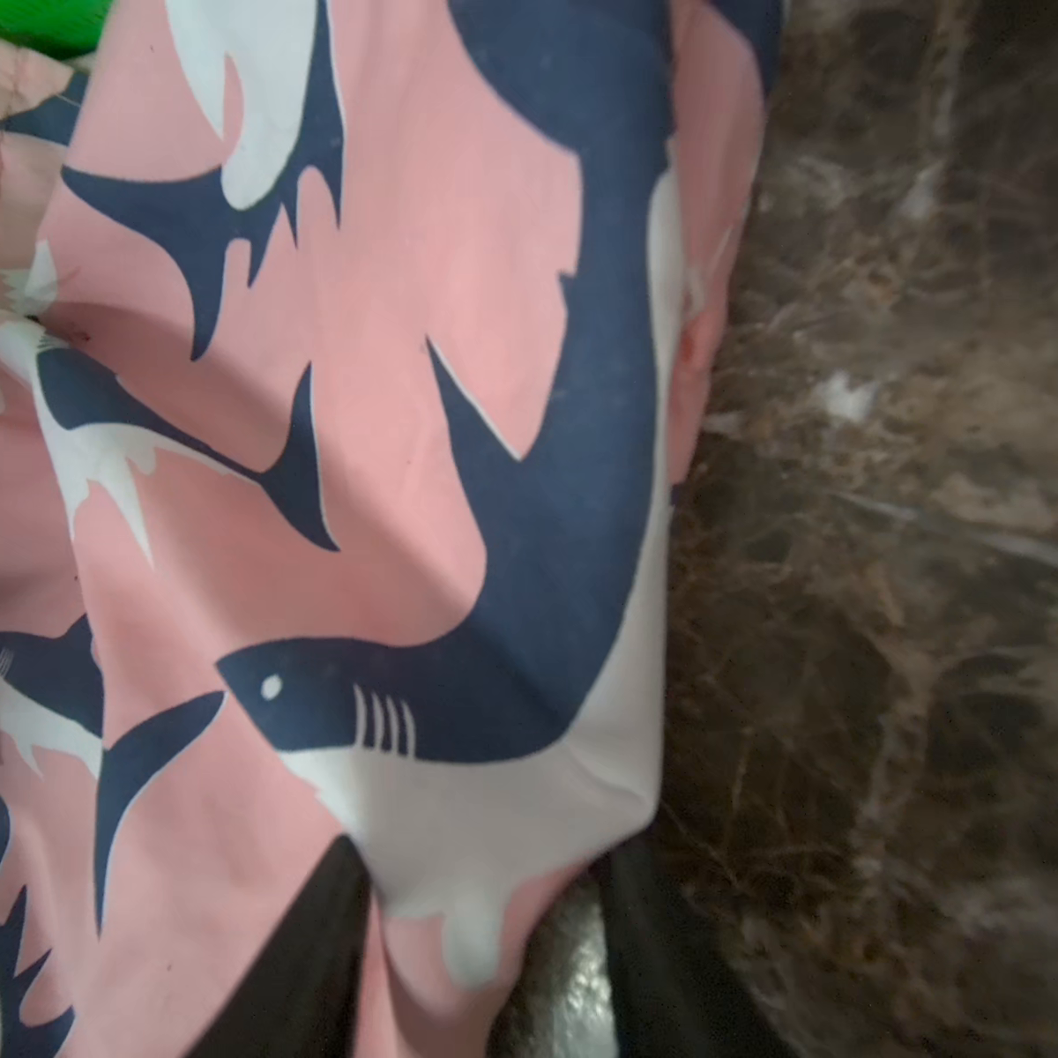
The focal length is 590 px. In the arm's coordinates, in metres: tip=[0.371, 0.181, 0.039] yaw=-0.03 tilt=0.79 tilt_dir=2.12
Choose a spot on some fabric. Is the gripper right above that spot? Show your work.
Fabric: at (257, 519)
Going straight down, the gripper lands at: (481, 868)
Gap right in the image ≈ -0.051 m
Gap up in the image ≈ 0.056 m
Image right, in the arm's axes = (cos(yaw), sin(yaw)) = (cos(-0.03), sin(-0.03)) = (1.000, -0.030)
Image up, in the arm's axes = (-sin(yaw), cos(yaw)) = (0.030, 1.000)
Move = gap right * image right + gap up * image up = -0.051 * (1.000, -0.030) + 0.056 * (0.030, 1.000) = (-0.049, 0.058) m
New position = tip + move = (0.371, 0.181) + (-0.049, 0.058) = (0.322, 0.239) m
Length of the move = sqrt((-0.049)^2 + 0.058^2) = 0.076 m
Lined up (within 0.02 m)? 0.076 >= 0.02, so no
